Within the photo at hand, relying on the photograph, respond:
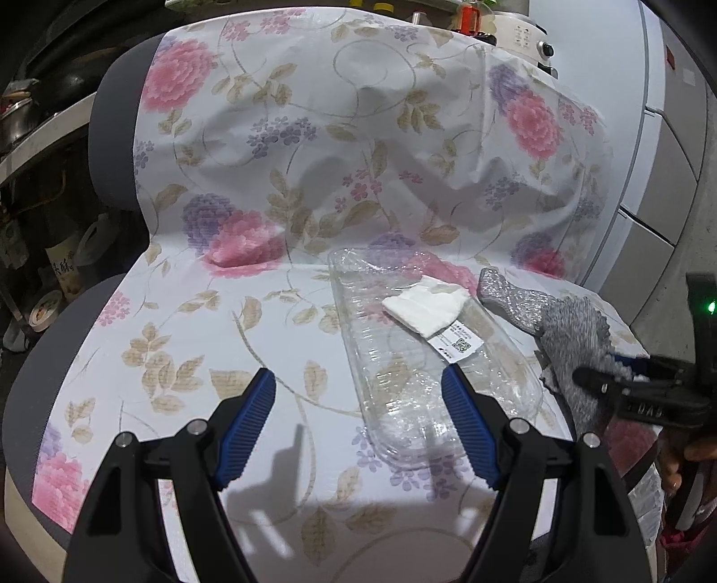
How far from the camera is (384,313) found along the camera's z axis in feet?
0.85

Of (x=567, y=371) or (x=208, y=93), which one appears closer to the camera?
(x=567, y=371)

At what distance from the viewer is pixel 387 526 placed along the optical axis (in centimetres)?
11.7

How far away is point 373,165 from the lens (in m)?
0.29

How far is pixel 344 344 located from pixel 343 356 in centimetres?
1.3

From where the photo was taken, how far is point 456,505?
0.13 metres

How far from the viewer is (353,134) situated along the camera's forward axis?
262 mm

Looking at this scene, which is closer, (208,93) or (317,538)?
(317,538)

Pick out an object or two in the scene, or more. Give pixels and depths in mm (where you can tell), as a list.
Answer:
- silvery wrapper [508, 298]: 292 mm
- flowered chair seat [223, 340]: 221 mm
- clear plastic tray [429, 358]
- paper label [455, 344]: 223 mm
- white cooker [524, 32]
- white tissue [426, 307]: 240 mm

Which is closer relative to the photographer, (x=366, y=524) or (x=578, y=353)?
(x=366, y=524)

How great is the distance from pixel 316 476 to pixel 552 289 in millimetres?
416

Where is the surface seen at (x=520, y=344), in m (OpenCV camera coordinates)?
(0.168, 0.043, 0.248)

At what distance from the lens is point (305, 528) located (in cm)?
11.2

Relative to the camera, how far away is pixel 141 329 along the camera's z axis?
0.708 feet

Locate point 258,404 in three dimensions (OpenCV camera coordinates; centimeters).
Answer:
(-3.6, 3.8, 9.3)

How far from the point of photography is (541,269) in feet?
1.36

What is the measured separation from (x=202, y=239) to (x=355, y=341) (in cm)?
25.2

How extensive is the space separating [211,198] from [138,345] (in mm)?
188
